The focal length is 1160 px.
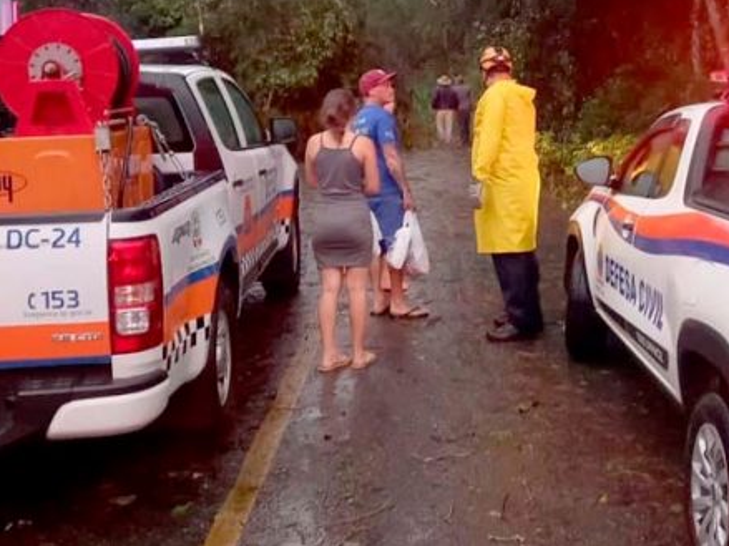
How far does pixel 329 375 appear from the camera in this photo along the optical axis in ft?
23.5

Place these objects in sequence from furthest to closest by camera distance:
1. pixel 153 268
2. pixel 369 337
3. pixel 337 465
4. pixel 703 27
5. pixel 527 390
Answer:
pixel 703 27 → pixel 369 337 → pixel 527 390 → pixel 337 465 → pixel 153 268

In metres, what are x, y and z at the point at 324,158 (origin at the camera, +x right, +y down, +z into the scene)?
(-0.24, -0.69, 6.94)

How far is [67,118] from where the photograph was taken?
18.4 ft

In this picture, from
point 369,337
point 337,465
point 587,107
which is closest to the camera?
point 337,465

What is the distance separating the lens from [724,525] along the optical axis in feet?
12.7

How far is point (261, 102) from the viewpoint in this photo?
25928mm

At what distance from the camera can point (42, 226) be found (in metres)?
4.47

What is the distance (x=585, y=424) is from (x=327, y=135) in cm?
234

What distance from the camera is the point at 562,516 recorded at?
191 inches

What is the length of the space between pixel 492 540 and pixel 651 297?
4.28ft

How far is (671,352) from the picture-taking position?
184 inches

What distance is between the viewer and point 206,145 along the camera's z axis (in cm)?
736

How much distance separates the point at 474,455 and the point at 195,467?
1.34 m

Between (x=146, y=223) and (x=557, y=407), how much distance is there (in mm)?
2773

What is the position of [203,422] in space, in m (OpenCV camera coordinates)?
(-0.81, 0.75, 5.95)

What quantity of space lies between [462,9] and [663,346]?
24.2 meters

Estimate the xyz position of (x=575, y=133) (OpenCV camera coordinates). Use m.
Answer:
(4.18, -2.77, 22.64)

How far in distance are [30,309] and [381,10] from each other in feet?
134

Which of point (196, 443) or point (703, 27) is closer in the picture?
point (196, 443)

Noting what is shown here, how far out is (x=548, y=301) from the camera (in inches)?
365

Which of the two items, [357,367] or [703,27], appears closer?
[357,367]

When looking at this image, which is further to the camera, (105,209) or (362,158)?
(362,158)
